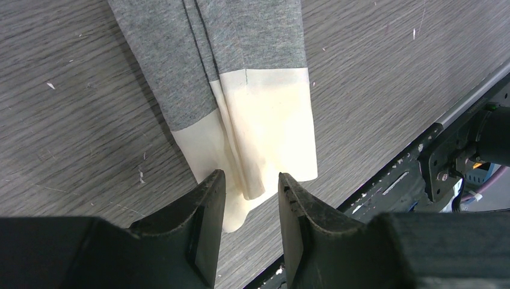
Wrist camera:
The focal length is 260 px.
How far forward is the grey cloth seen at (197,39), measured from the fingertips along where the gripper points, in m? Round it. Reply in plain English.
Counting only the direction the gripper points, the grey cloth seen at (197,39) is ahead of the jaw tips by 0.04 m.
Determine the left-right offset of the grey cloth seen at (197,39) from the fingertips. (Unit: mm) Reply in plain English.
The left-right offset of the grey cloth seen at (197,39) with respect to the end effector is 26 mm left.
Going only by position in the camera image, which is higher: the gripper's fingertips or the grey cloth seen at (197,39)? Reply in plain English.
The grey cloth seen at (197,39) is higher in the camera image.
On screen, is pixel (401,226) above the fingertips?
No.
